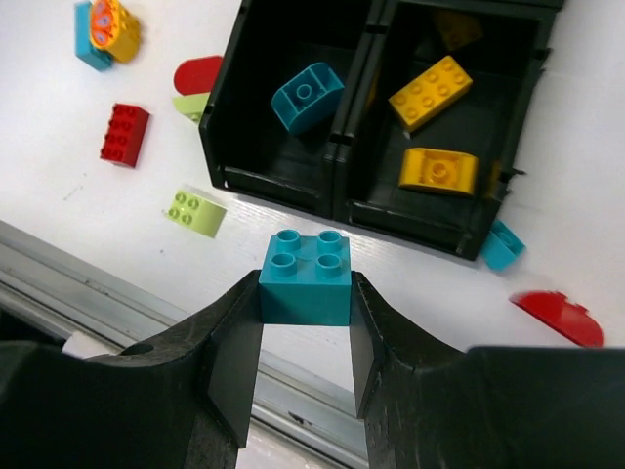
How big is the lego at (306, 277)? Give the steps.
Physical span ≈ 3.2 cm
Edge pixels: (260, 276), (351, 278)
Apparent span = sqrt((351 - 260)^2 + (278 - 276)^2) = 91 px
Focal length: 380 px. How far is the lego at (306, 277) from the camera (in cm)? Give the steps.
Distance from the camera = focal length * physical span / apparent span = 380 * 3.2 / 91 = 13.4 cm
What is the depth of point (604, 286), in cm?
29.8
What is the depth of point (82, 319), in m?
0.42
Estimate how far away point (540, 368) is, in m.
0.03
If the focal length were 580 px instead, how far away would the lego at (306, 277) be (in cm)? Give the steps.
Distance from the camera = focal length * physical span / apparent span = 580 * 3.2 / 91 = 20.4 cm
